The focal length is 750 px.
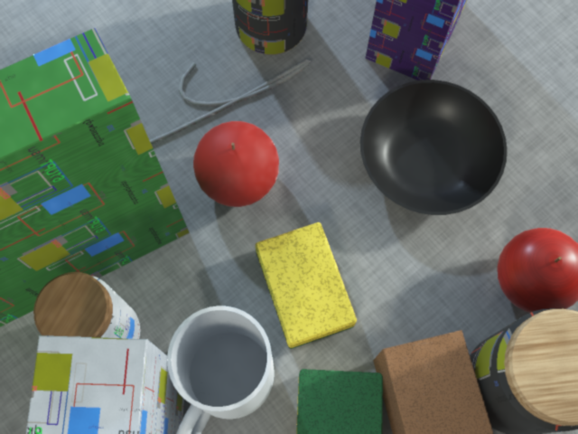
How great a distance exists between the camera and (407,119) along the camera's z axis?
2.395 ft

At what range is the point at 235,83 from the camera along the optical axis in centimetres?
75.0

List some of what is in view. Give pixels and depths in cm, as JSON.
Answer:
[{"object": "sponge", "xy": [305, 285], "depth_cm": 66.0}, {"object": "bowl", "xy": [433, 147], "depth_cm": 72.5}]

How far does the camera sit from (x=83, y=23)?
2.531ft

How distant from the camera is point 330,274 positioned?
2.177ft

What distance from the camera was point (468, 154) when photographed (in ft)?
2.366

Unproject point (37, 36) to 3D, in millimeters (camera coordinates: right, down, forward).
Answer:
(-258, -185, 767)

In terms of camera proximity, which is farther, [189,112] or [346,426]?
[189,112]

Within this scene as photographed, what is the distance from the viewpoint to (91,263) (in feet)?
2.119

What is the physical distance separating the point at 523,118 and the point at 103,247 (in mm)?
422

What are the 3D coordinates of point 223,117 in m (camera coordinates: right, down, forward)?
(-0.065, -0.098, 0.739)

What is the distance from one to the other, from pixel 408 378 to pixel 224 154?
0.244 m

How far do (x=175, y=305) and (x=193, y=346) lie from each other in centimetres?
5.6

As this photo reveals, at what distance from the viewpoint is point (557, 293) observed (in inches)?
24.46

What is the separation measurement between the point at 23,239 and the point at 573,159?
1.673 feet

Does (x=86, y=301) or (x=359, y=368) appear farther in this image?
(x=359, y=368)

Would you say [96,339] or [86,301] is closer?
[96,339]

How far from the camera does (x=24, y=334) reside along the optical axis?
2.206ft
